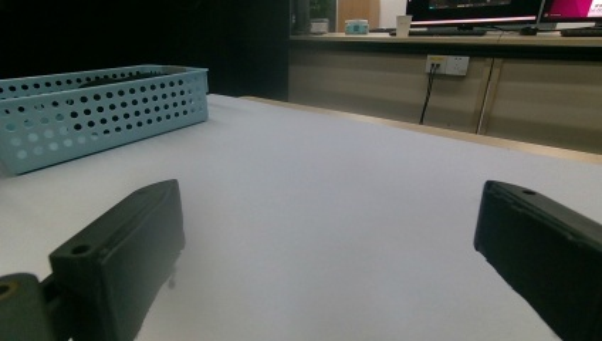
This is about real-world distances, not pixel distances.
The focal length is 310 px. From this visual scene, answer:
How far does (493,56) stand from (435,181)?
122.7 cm

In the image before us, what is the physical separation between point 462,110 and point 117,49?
136.3 cm

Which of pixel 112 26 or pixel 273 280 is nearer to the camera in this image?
pixel 273 280

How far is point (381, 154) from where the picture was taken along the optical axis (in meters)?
0.378

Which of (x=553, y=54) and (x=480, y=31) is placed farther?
(x=480, y=31)

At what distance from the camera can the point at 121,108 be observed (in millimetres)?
409

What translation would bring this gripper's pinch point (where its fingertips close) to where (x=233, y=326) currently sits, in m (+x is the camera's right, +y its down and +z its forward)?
(-0.046, 0.081, 0.060)

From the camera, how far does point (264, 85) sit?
1368 mm

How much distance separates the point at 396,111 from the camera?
1.555 meters

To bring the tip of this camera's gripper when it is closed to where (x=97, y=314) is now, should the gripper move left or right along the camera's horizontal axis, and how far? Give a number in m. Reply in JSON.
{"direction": "left", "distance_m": 0.045}

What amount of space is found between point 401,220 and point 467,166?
0.138m

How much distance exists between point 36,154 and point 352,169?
36.2 centimetres

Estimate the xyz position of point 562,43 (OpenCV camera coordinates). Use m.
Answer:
(0.922, -0.445, 1.077)

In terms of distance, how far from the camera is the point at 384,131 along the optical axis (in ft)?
1.477

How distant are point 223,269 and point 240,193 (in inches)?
3.97

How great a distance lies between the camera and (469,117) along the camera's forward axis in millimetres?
1388

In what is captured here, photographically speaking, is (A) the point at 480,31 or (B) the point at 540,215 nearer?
(B) the point at 540,215

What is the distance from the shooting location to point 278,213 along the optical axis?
0.271m

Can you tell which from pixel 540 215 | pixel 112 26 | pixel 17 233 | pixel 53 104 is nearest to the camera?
pixel 540 215

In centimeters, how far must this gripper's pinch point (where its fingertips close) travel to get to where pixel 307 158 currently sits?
26.2

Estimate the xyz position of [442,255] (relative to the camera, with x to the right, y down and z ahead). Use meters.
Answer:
(0.100, 0.060, 0.218)

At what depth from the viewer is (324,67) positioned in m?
1.691

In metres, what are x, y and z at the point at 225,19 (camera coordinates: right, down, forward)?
(-0.273, -0.546, 1.113)

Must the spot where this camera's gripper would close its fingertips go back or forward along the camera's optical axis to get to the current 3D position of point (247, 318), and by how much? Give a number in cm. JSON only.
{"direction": "forward", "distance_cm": 6.4}

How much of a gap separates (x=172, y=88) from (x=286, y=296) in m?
0.380

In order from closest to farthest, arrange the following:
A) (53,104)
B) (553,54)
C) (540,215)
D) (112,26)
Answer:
1. (540,215)
2. (53,104)
3. (112,26)
4. (553,54)

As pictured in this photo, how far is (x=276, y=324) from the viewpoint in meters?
0.173
